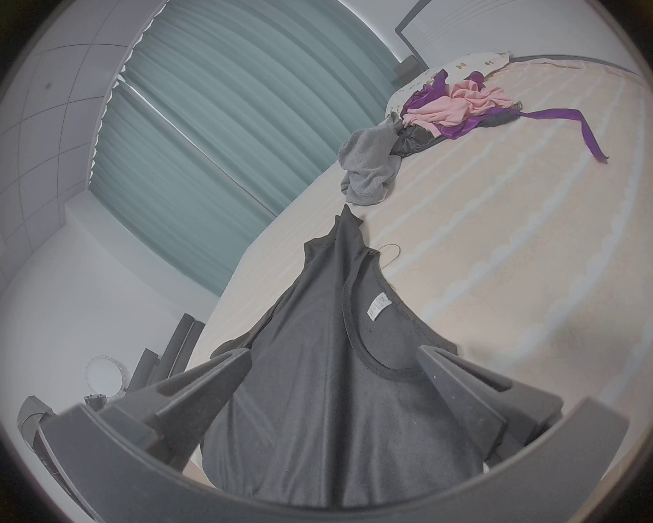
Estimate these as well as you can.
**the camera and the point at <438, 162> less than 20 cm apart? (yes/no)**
no

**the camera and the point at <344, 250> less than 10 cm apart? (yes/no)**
no

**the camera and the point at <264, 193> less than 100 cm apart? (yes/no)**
no

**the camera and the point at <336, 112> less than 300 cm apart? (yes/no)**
yes

